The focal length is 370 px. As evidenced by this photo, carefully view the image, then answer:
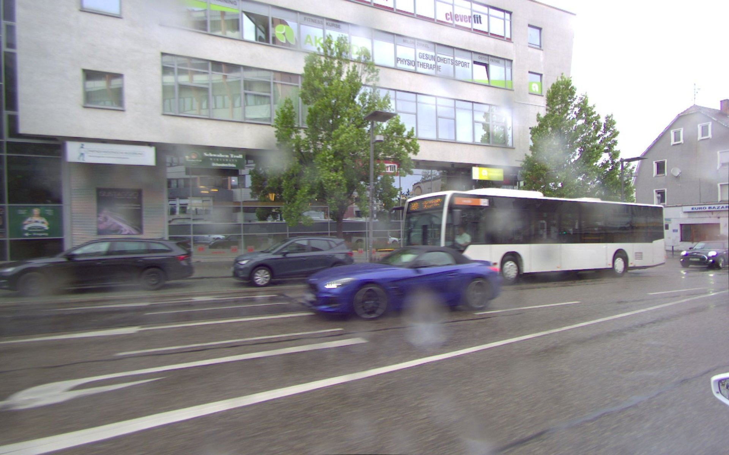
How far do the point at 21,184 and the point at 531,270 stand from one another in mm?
25387

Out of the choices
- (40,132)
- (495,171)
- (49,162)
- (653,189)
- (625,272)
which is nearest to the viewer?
(625,272)

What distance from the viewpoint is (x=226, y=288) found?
10.9 meters

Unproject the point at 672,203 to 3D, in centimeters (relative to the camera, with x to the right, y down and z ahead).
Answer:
(2859, -238, 3497)

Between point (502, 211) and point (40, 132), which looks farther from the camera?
point (40, 132)

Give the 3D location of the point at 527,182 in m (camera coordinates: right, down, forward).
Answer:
(11.08, -3.20, 25.92)

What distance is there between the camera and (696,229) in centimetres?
3591

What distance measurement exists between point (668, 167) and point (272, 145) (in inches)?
1531

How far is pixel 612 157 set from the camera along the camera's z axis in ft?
82.6

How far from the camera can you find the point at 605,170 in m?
25.3

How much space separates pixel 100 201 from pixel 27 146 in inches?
229

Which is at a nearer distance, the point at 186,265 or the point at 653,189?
the point at 186,265

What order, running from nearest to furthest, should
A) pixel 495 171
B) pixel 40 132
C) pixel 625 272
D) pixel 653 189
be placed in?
1. pixel 625 272
2. pixel 40 132
3. pixel 495 171
4. pixel 653 189

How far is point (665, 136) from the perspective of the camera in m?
38.0

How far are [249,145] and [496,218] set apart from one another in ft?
46.5

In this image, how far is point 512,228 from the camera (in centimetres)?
1243

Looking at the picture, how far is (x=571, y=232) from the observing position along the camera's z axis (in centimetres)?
1657

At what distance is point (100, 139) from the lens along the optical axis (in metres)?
17.6

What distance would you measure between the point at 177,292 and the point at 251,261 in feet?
7.17

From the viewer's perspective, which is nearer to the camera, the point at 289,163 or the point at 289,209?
the point at 289,163

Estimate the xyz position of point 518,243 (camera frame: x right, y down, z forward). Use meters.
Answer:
(4.94, 0.42, 12.25)

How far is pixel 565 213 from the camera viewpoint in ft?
53.3

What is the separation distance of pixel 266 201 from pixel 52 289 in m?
12.9
